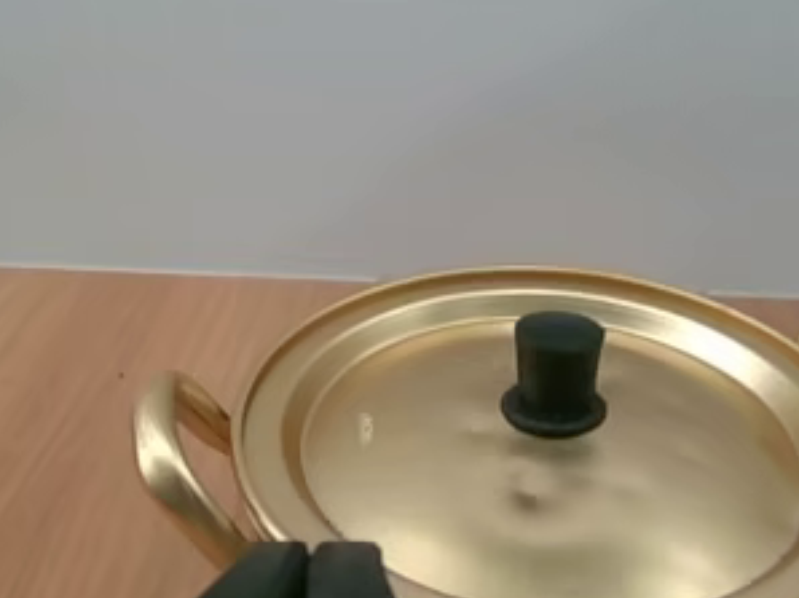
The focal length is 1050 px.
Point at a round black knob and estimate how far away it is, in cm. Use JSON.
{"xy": [553, 400], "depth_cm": 26.7}
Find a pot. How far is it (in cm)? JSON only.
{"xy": [618, 489], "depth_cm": 25.0}
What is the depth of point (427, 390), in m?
0.289
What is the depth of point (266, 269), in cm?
50.2
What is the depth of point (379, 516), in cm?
24.4
